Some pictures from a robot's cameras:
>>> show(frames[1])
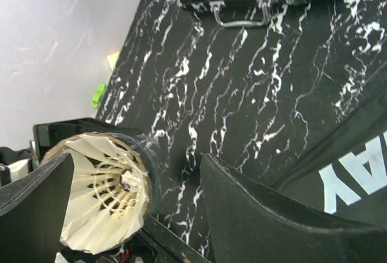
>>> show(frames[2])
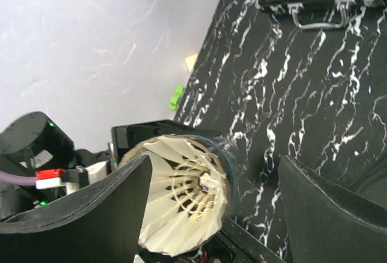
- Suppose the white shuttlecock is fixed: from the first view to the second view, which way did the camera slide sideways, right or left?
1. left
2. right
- 1.
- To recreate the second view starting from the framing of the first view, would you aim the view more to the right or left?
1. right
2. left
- 2.
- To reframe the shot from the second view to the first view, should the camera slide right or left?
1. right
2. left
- 1.
